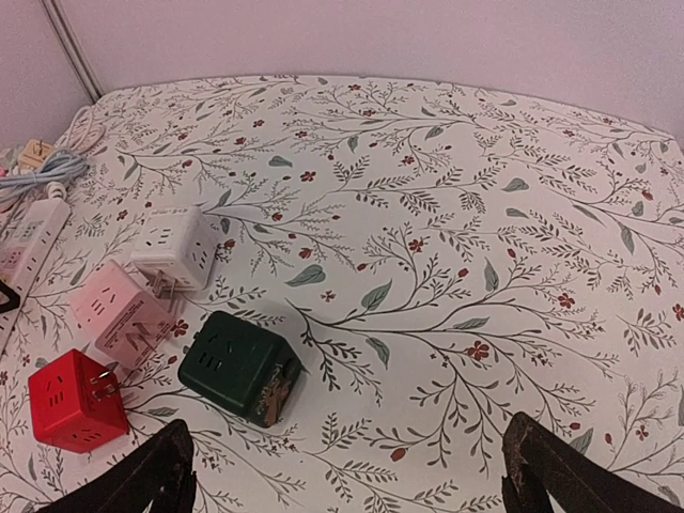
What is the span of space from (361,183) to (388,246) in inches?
3.30

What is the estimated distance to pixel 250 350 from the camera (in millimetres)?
211

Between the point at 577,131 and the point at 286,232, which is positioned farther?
the point at 577,131

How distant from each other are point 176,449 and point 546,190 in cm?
37.4

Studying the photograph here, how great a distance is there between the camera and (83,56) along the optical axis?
0.589 m

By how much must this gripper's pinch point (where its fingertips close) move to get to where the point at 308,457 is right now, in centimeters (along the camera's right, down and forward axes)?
(-2.4, 8.4, 12.6)

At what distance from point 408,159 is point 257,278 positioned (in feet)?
0.659

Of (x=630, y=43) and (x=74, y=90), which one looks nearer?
(x=630, y=43)

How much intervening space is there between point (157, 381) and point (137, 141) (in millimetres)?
397

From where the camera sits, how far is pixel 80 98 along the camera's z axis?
2.115 feet

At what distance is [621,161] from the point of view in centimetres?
34.6

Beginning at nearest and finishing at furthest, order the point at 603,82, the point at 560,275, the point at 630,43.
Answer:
the point at 560,275, the point at 630,43, the point at 603,82

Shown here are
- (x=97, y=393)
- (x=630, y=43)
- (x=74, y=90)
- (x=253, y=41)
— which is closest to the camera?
(x=97, y=393)

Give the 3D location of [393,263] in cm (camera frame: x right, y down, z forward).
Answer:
(4.3, 0.7, 30.3)

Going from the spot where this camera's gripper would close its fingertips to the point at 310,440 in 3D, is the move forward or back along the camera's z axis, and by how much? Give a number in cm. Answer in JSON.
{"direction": "forward", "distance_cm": 13.3}

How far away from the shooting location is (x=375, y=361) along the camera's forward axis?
0.839 ft

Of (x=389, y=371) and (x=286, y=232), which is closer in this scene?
(x=389, y=371)

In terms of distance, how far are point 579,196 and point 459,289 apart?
7.16 inches

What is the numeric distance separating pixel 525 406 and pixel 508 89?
42.1 centimetres

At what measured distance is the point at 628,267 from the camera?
0.266m

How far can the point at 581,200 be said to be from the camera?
31.8 centimetres

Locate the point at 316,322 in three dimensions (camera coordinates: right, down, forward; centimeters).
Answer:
(-2.0, 5.2, 28.0)

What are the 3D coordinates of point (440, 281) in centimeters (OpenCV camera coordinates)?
(7.9, 2.2, 28.7)

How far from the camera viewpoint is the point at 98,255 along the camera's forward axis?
35.5 cm

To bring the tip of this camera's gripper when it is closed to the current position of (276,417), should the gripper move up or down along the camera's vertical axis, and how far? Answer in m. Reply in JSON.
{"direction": "down", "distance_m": 0.059}

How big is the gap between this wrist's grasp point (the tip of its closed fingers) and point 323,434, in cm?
15.3

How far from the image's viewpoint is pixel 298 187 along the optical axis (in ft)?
1.219
